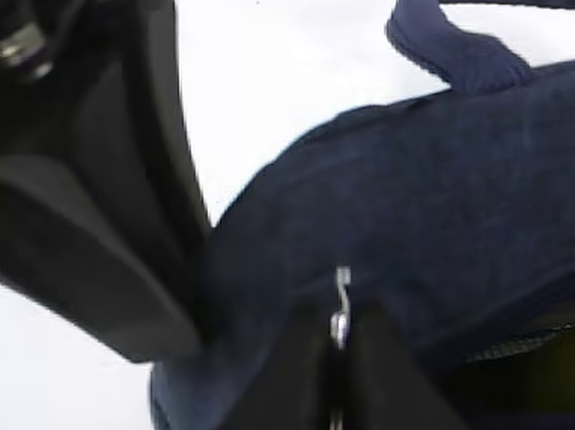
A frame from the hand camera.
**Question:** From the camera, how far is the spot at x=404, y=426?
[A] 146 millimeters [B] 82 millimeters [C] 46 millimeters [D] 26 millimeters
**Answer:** B

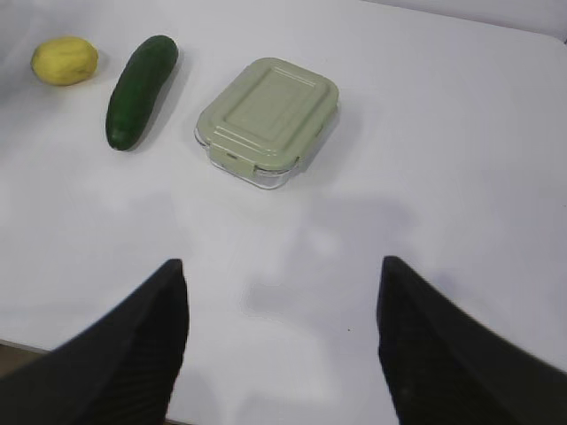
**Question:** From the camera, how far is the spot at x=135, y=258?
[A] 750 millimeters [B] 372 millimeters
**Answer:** B

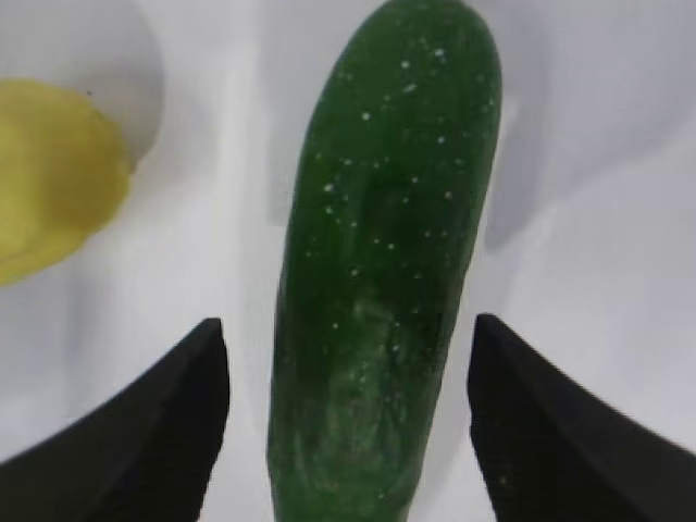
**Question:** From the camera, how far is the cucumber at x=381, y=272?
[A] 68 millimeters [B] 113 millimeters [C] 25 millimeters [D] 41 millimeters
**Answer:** B

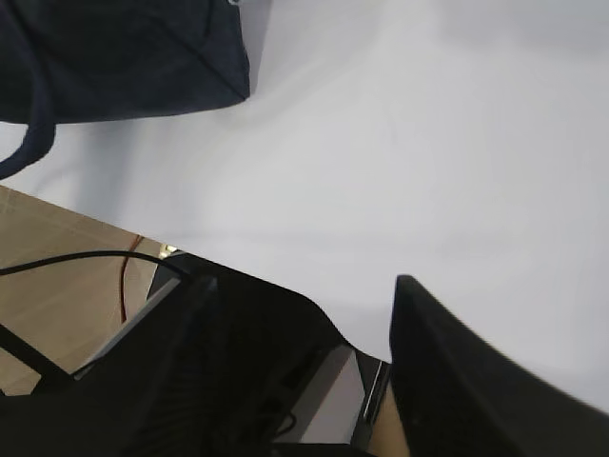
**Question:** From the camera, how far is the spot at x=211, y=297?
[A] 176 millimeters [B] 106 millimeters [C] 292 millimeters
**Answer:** B

